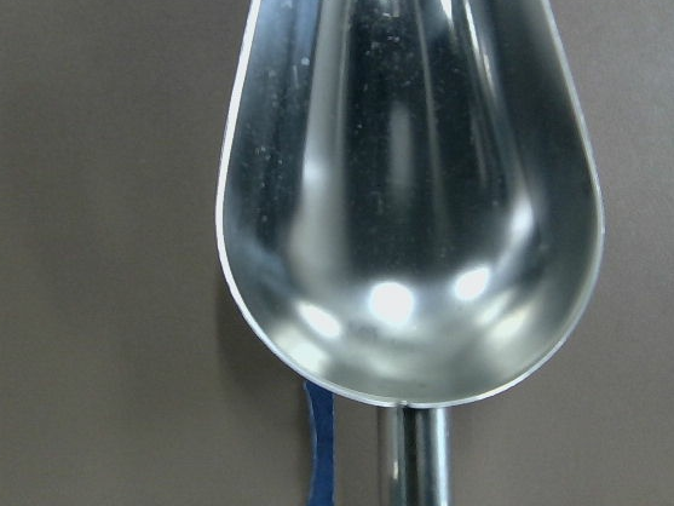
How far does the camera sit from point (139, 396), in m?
About 0.182 metres from the camera.
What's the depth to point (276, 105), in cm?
That's 14.4 centimetres.
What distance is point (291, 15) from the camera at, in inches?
Its depth is about 6.1 inches.
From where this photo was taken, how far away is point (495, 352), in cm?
Estimated at 13.8 centimetres.
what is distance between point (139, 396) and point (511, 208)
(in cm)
~12.9 centimetres
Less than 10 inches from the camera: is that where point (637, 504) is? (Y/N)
Y
